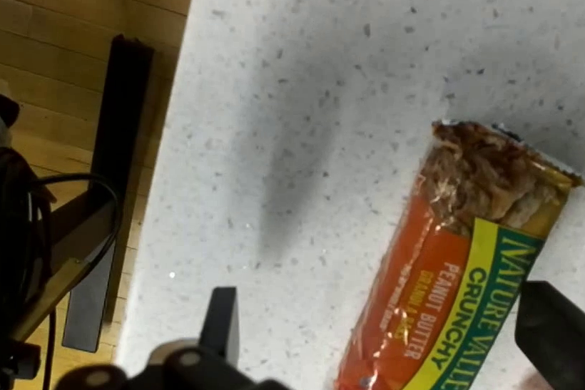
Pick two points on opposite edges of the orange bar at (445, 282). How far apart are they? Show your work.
Physical size ≈ 4.3 cm
Edges: (383, 259), (510, 308)
Apparent size = √((510 - 383)² + (308 - 259)²) = 136 px
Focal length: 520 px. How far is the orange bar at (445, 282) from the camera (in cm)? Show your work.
Depth = focal length × physical size / apparent size = 520 × 4.3 / 136 = 16.4 cm
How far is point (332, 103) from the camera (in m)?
0.173
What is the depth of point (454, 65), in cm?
17.0
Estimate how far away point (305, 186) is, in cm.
18.0
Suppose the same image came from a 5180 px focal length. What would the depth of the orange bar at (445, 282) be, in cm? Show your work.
Depth = focal length × physical size / apparent size = 5180 × 4.3 / 136 = 163.8 cm
